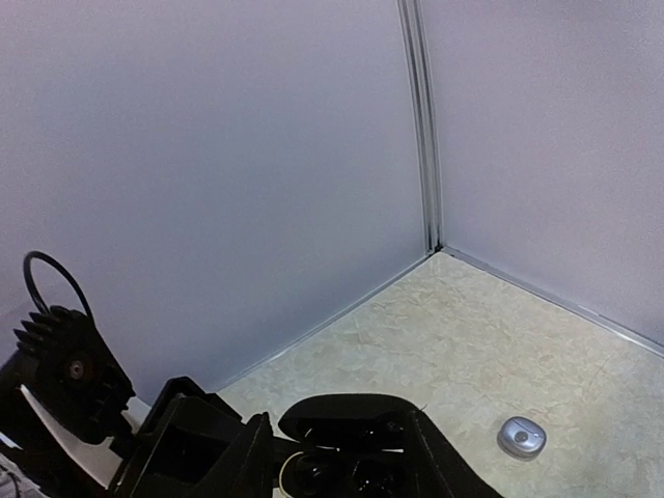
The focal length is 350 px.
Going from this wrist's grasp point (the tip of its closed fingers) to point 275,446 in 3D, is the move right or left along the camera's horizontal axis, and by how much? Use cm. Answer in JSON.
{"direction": "left", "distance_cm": 2.4}

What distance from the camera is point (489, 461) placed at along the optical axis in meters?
0.358

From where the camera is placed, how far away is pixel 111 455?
12.6 centimetres

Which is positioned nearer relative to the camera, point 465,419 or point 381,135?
point 465,419

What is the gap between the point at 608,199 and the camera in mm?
427

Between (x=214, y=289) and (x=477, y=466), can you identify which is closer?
(x=477, y=466)

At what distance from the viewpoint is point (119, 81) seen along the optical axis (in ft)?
1.171

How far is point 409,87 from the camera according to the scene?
634mm

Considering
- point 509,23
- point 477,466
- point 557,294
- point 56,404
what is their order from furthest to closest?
point 557,294
point 509,23
point 477,466
point 56,404

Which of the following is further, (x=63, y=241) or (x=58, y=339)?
(x=63, y=241)

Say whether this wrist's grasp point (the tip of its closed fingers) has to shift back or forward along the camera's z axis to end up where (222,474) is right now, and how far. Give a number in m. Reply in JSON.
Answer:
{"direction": "back", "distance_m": 0.032}

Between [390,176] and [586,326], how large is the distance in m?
0.464

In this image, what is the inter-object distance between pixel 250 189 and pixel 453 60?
0.423 m

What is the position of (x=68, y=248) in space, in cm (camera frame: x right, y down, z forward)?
(-35.5, 0.1, 38.3)

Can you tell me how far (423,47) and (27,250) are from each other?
2.410 feet

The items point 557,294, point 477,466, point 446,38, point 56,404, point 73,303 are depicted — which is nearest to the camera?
point 56,404

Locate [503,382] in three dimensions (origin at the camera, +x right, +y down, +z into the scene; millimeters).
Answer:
(249, 198, 453)

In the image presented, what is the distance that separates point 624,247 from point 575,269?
0.359ft

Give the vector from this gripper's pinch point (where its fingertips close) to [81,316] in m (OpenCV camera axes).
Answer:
(-0.097, -0.026, 0.016)

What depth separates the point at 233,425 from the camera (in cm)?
13.9

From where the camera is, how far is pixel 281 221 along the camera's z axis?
57.3 centimetres

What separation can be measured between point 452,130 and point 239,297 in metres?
0.500

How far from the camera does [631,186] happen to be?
15.17 inches

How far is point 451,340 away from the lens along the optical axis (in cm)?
54.7

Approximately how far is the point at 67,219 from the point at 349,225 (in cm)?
47.5

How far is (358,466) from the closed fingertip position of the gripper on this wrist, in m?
0.019

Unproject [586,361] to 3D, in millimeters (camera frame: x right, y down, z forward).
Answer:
(393, 177, 433)
